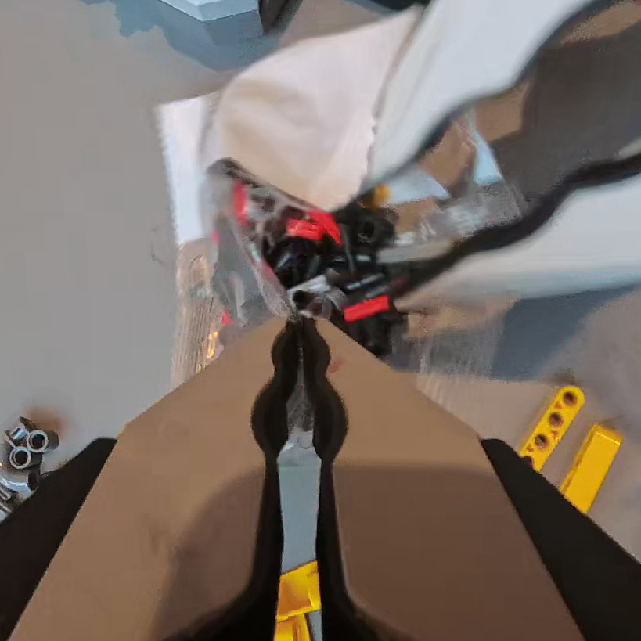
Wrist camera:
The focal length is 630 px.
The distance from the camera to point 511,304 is 207 mm.
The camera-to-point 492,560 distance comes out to 74 mm.
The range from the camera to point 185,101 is 219 mm.
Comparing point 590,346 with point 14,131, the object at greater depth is point 14,131.
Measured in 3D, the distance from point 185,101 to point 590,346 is 156 mm.
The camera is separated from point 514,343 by 209 mm.
